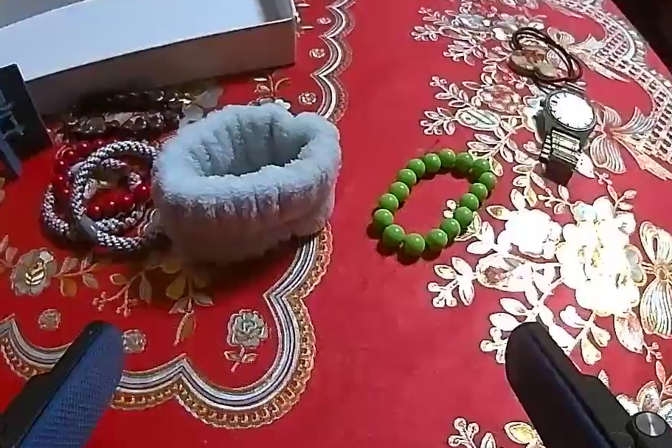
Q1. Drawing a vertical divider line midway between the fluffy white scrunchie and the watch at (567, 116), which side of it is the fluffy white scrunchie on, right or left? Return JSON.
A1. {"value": "left"}

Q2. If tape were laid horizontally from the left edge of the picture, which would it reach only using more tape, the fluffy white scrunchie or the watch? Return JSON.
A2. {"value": "the watch"}

